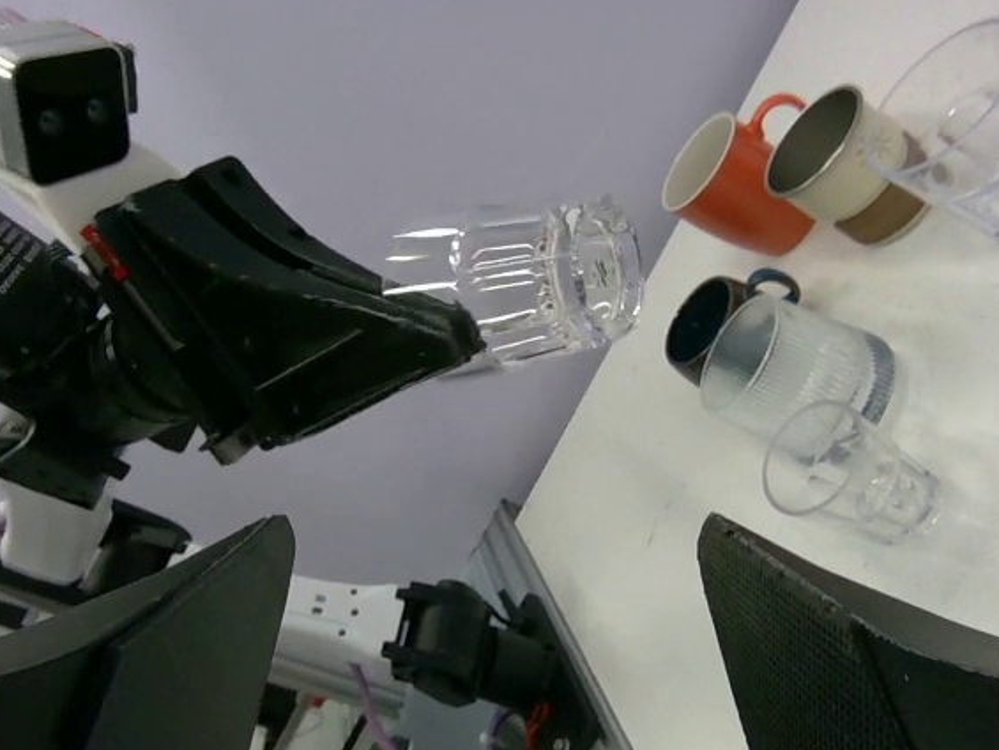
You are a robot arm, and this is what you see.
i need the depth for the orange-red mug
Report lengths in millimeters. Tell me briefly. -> Maybe 515 millimetres.
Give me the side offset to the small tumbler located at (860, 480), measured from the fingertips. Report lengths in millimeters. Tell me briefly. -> Something like 193 millimetres to the right.
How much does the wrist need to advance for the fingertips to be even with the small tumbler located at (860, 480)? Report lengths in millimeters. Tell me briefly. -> 133 millimetres more.
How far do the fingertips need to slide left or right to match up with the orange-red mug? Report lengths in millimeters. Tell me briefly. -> About 162 millimetres to the right.
